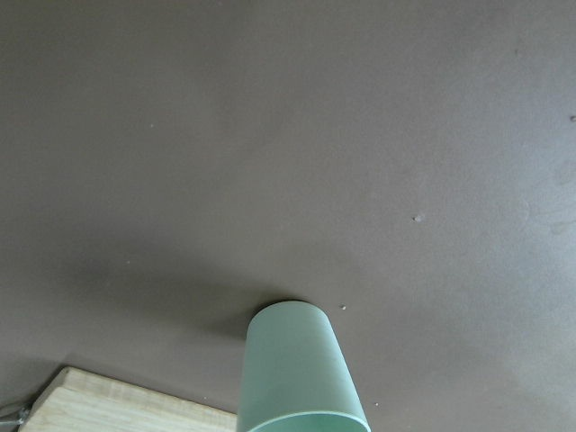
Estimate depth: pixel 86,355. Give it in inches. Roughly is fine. 12 in
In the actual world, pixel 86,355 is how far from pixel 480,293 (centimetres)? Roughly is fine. 28 cm
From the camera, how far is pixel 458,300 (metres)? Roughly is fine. 0.30 m
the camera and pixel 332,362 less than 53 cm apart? yes
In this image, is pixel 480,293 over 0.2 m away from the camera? yes
